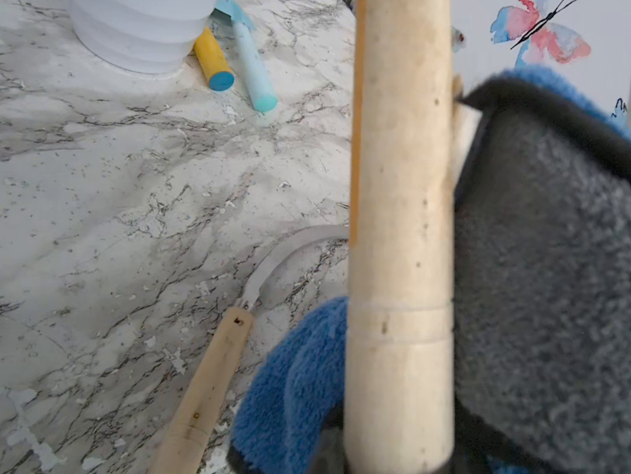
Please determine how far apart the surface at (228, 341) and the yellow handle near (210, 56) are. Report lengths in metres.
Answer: The real-world distance between the surface at (228, 341) and the yellow handle near (210, 56) is approximately 0.270m.
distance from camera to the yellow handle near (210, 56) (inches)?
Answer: Measured from the camera, the yellow handle near (210, 56) is 16.0in away.
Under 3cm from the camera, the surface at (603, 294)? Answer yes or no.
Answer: No
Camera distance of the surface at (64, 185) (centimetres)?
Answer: Seen from the camera, the surface at (64, 185) lies at a depth of 30.8cm.
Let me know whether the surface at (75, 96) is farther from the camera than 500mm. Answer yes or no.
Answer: No
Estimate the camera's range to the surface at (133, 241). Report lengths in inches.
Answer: The z-distance from the camera to the surface at (133, 241) is 12.0in.
